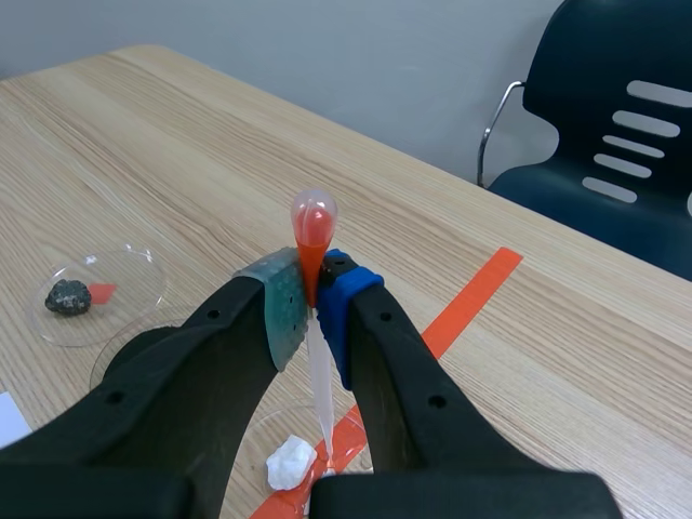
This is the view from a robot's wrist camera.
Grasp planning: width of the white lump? approx. 2.7 cm
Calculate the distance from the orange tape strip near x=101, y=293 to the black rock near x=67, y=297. approx. 2.6 cm
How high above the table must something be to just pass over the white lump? approx. 1.5 cm
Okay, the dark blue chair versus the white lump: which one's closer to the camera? the white lump
